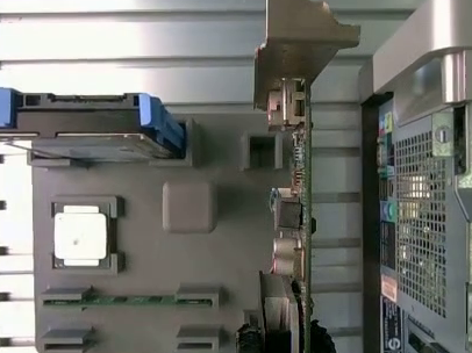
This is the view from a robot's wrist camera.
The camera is 39.1cm above the table.
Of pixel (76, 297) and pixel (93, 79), pixel (93, 79) is lower.
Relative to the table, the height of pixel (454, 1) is 15.6cm.
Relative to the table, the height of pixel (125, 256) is 0.0cm.
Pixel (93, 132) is 15.2cm above the table.
